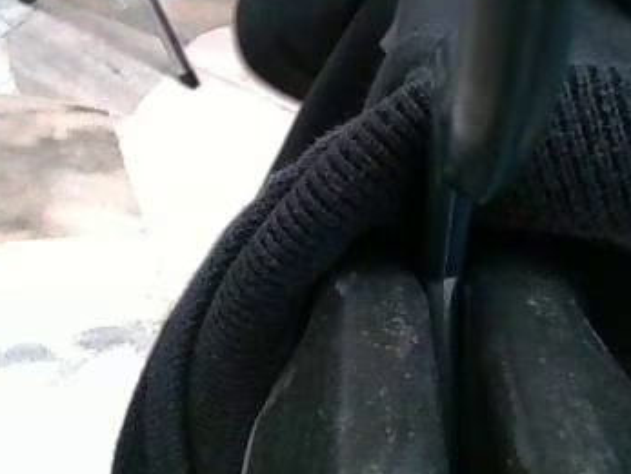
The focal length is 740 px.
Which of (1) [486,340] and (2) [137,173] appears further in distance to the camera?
(2) [137,173]

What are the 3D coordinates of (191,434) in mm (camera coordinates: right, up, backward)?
(-17, -27, -104)

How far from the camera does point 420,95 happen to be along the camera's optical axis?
0.247ft

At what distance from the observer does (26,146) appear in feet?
3.963

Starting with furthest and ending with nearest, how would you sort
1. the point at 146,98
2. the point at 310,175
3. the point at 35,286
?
the point at 146,98 > the point at 35,286 > the point at 310,175

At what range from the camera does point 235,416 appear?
0.312 feet

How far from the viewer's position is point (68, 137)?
1.231 meters

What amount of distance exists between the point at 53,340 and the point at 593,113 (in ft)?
3.271

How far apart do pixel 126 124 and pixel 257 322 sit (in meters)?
1.236

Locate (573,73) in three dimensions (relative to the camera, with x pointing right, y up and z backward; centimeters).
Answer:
(2.5, 1.6, -7.0)

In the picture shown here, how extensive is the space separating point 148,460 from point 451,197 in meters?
0.067

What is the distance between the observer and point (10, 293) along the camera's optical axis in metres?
1.025

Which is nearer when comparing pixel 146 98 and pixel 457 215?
pixel 457 215

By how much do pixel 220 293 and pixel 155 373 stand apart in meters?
0.025

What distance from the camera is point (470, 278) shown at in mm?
73

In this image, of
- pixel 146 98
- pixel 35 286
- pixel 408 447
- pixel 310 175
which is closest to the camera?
pixel 408 447

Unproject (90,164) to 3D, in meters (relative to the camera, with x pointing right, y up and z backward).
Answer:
(-0.353, 0.116, -1.195)

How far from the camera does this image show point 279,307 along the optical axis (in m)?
0.081

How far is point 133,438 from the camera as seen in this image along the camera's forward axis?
0.379ft

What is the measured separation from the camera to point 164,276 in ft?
3.495

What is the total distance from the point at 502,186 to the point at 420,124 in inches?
0.48
